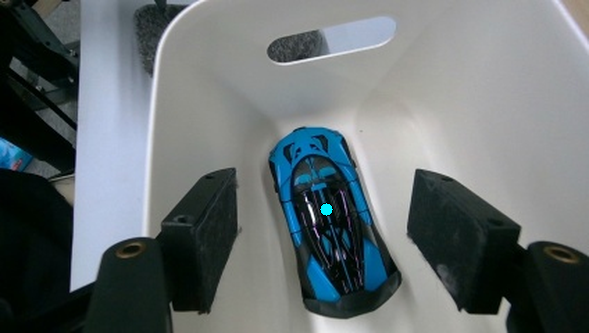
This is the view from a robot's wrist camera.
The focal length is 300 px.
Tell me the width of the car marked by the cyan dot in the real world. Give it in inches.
2.4 inches

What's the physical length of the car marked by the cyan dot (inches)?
5.7 inches

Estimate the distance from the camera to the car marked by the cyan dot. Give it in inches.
8.6 inches

